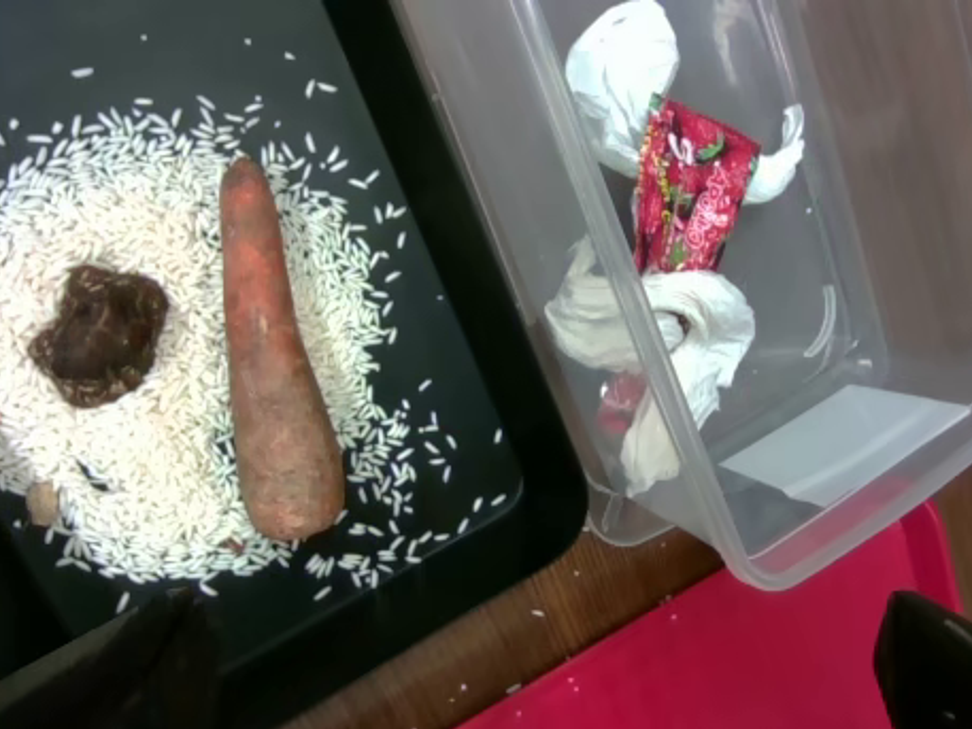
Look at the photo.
**Forward distance along the approach axis, fingertips to the carrot-like stick seen at 275,351 in centimetres? Return JSON.**
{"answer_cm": 13.5}

**So if I just push forward from here, do I pass within 4.6 centimetres of the red-and-white wrapper seen at 694,188? Return JSON.**
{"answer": false}

**From the jaws, how far left or right is the black tray seen at 441,256 in centimetres? Return JSON. Use signs: + is left.**
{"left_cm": 4.0}

**Could you tell me how far to the left or right the carrot-like stick seen at 275,351 is from the fingers in centimetres? Return JSON. Positive means left.**
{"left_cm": 8.8}

**Question for the scene: gripper goes 30 centimetres ahead in its facing direction — is the red-and-white wrapper seen at 694,188 still beyond it? Return JSON.**
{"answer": false}

